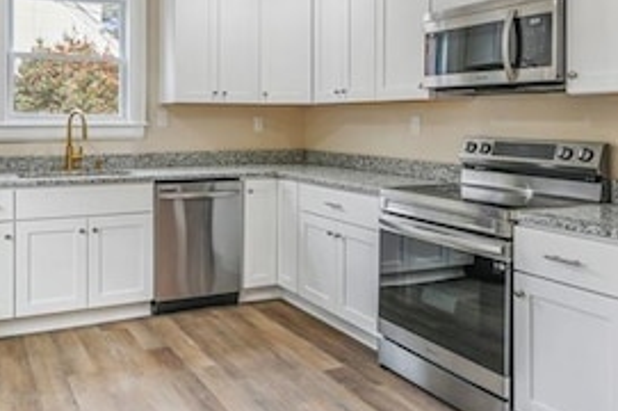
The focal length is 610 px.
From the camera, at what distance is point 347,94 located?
407cm

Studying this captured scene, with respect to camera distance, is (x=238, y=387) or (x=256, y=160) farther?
(x=256, y=160)

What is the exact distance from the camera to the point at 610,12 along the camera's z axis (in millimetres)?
2555

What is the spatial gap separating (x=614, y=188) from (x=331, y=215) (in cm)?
150

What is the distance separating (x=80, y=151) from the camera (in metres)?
3.99

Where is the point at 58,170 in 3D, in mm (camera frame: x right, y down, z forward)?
(-1693, -236, 3925)

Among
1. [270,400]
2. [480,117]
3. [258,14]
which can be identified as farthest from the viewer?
[258,14]

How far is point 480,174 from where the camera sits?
3464 mm

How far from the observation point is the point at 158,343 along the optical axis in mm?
3546

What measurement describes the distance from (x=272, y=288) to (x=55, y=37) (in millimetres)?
2328

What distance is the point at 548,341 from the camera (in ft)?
8.52

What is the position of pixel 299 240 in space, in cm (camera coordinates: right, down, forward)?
(-9, 21, 417)

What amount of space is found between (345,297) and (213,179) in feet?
3.61

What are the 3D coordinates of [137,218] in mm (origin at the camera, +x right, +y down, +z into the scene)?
(-1098, 70, 3823)

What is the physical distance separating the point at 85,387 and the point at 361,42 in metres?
2.54

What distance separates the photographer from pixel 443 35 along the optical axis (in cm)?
325

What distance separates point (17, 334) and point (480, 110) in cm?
297

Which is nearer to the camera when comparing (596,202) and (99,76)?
(596,202)

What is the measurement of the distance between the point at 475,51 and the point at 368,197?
975mm

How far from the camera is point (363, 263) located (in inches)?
142

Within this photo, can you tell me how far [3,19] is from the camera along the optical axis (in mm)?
3655

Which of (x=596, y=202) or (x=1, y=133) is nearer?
(x=596, y=202)

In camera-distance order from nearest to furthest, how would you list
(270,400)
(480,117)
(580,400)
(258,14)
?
(580,400) < (270,400) < (480,117) < (258,14)
